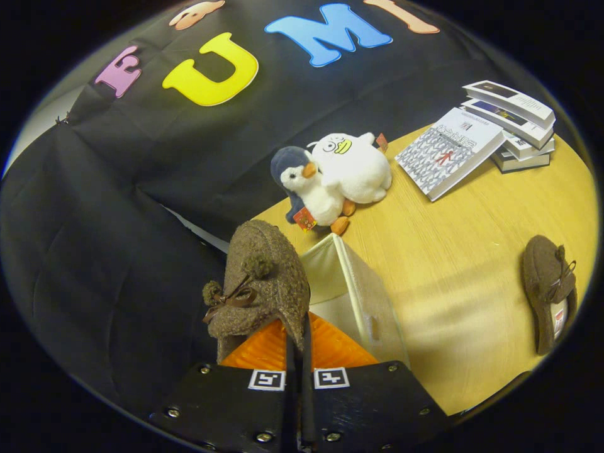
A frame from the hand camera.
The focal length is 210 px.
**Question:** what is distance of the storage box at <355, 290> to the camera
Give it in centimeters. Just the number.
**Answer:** 18.2

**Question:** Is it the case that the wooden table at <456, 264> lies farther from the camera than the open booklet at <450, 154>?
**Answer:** nope

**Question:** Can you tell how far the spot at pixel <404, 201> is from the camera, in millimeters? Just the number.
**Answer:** 405

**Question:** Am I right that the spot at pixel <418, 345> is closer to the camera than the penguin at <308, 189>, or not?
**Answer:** yep

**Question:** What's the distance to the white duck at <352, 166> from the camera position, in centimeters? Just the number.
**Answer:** 39.8

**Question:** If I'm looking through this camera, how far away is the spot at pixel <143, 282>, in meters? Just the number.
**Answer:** 0.603

